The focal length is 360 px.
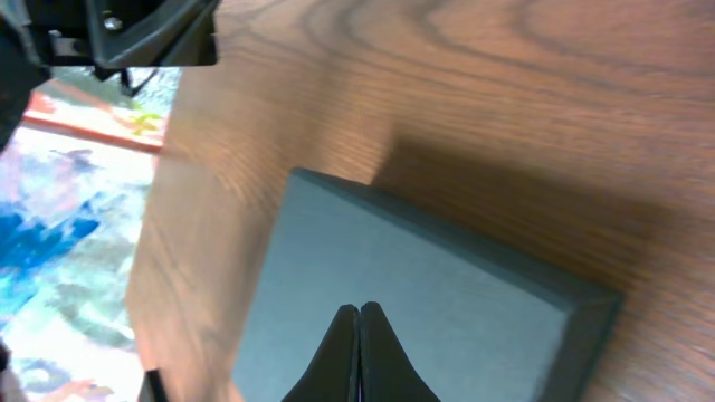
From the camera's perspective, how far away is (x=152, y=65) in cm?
20.4

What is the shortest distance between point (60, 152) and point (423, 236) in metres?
0.932

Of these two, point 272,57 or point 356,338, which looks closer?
point 356,338

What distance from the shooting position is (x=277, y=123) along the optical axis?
18.24 inches

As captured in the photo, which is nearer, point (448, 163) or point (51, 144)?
point (448, 163)

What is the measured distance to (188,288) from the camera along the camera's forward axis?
0.606 m

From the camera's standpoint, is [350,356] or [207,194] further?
[207,194]

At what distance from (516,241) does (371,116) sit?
0.570 feet

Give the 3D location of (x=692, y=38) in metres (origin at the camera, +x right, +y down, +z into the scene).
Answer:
(0.164, -0.078, 0.175)

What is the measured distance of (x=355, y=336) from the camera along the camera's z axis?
0.073 meters

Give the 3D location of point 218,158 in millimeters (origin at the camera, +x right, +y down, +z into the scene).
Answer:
(-221, -67, 588)

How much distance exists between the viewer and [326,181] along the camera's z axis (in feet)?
0.789

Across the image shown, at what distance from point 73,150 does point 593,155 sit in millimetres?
980

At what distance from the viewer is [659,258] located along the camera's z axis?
0.565 ft

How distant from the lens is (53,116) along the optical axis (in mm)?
772

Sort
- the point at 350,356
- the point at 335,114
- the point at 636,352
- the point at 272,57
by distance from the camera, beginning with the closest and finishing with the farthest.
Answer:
the point at 350,356 → the point at 636,352 → the point at 335,114 → the point at 272,57

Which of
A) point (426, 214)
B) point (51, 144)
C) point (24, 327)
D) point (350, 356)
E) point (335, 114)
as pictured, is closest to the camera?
point (350, 356)

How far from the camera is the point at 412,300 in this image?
17.1 centimetres

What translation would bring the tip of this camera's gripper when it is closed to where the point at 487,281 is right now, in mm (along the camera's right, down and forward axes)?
(54, -1, 51)

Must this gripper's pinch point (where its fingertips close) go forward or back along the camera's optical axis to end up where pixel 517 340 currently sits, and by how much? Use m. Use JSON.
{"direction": "forward", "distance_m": 0.040}

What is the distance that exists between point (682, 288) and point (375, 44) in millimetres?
293

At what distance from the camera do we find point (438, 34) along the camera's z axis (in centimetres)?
29.1

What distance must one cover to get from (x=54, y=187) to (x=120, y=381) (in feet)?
1.948

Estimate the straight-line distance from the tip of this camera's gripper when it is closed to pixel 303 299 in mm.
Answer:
146

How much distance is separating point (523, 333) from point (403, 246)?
0.065 metres

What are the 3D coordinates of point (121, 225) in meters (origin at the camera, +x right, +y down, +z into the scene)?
(-0.590, 0.065, 0.910)

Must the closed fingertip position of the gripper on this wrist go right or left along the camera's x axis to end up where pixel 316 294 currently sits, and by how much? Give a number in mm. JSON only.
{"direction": "left", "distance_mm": 23}
